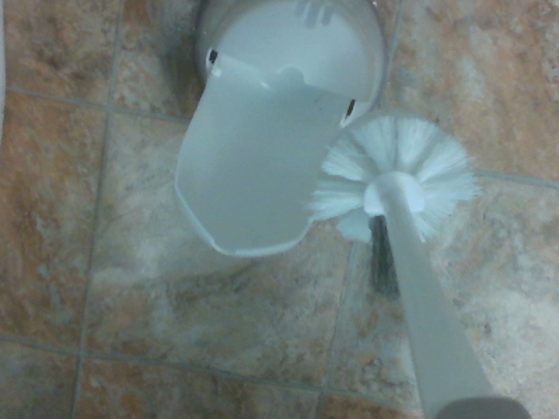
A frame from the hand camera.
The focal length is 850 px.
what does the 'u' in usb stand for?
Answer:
universal
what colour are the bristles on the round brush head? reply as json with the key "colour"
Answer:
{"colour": "white"}
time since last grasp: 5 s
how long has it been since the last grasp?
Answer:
it's been 5 seconds since the last grasp.
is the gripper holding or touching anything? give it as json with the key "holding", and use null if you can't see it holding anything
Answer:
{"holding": "brush handle"}
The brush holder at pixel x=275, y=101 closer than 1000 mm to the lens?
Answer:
yes
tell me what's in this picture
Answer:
a white toilet brush is held over a brownish tiled floor, next to an open white holder.
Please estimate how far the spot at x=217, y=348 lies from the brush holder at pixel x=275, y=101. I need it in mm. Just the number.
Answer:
227
